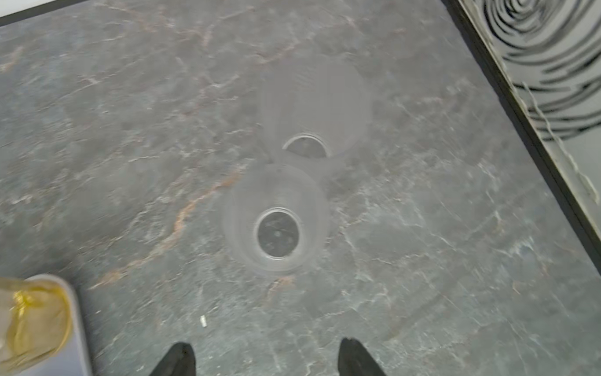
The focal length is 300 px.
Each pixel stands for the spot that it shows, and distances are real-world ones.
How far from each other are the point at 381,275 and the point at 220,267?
144mm

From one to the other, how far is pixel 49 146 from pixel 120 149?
80 mm

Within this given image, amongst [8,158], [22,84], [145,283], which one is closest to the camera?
[145,283]

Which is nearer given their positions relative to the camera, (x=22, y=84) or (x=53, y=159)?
(x=53, y=159)

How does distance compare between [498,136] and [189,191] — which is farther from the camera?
[498,136]

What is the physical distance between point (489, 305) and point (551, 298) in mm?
51

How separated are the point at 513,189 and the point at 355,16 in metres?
0.23

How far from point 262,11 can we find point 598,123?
0.35 m

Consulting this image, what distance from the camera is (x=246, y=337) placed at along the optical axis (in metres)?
0.25

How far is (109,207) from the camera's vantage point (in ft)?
0.90

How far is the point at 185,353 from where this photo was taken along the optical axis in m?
0.08

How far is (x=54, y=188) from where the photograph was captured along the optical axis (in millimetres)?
275

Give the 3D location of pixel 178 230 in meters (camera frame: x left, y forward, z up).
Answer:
(0.118, 0.272, -0.038)

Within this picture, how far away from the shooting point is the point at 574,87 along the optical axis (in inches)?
12.86

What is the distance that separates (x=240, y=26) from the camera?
338 millimetres

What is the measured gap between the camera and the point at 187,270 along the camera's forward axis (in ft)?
0.86

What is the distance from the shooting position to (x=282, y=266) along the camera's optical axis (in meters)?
0.27

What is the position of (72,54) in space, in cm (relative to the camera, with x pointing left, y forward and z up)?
(27.0, 31.8, 14.8)

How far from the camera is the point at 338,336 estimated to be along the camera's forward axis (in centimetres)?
25.8

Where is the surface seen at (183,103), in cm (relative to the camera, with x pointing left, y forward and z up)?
(12.8, 30.8, 8.6)

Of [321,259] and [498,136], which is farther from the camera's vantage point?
[498,136]

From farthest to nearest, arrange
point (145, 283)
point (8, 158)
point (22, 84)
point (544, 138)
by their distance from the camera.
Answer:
point (544, 138)
point (22, 84)
point (8, 158)
point (145, 283)

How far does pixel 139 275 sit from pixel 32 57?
0.932 feet
